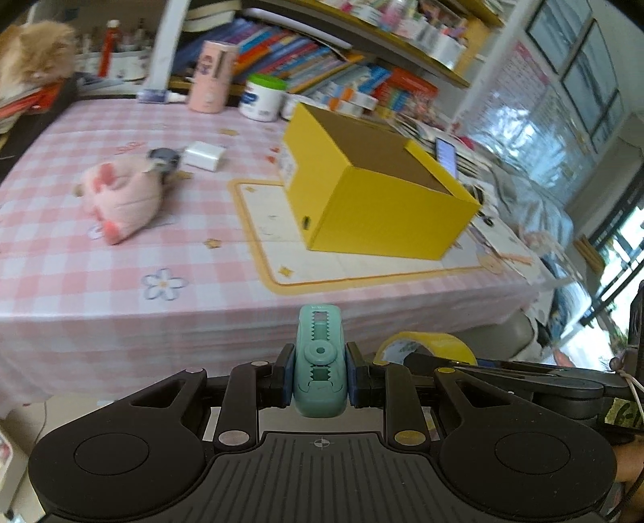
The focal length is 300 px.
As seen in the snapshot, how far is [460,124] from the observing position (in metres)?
0.93

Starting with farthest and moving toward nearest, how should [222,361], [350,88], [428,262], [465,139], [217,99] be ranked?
[465,139] → [350,88] → [217,99] → [428,262] → [222,361]

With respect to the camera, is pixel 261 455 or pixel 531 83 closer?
pixel 261 455

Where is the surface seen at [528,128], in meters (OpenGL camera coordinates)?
(1.361, 0.996, -1.475)

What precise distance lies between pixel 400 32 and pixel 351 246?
74.2 centimetres

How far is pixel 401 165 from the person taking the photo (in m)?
0.55

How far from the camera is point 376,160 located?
53.6 cm

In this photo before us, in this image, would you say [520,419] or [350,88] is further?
[350,88]

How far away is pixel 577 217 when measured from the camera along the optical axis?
2.67 metres

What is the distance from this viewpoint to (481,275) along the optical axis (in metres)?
0.52

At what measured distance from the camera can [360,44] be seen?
76.5 centimetres

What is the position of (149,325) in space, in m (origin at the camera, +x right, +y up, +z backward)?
(-0.152, -0.042, -0.230)

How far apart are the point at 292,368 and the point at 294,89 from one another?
0.85m

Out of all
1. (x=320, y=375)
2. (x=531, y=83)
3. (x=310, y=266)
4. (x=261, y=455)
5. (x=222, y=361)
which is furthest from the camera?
(x=531, y=83)

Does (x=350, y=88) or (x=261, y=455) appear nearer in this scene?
(x=261, y=455)

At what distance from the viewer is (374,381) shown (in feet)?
0.33

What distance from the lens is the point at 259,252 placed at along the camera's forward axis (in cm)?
32.8

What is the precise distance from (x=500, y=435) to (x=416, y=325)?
436mm

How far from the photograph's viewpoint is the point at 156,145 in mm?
401

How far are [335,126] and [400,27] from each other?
545 mm

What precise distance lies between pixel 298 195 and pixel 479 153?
4.971 ft

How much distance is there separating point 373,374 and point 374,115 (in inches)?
39.62

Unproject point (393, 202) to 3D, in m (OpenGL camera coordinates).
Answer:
(0.082, 0.088, -0.338)
